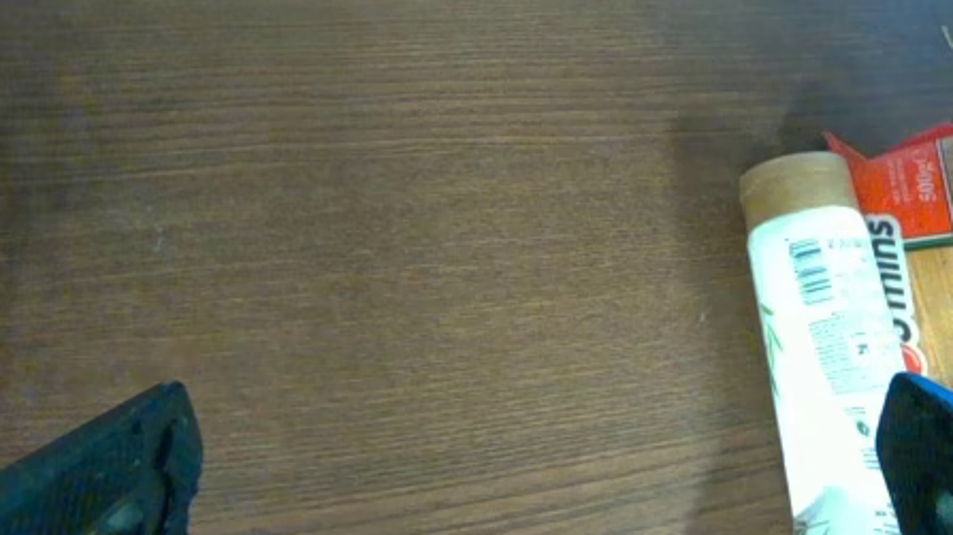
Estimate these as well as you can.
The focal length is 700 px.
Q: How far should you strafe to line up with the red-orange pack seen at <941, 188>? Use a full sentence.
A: The sideways correction needed to align the end effector with the red-orange pack seen at <941, 188> is 16.9 cm to the right.
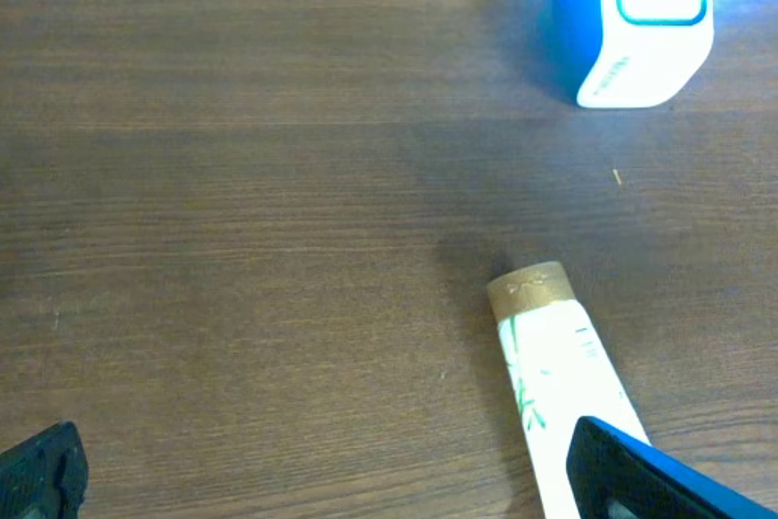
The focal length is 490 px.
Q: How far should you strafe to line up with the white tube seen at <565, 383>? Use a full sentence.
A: The sideways correction needed to align the end effector with the white tube seen at <565, 383> is 13.1 cm to the right.
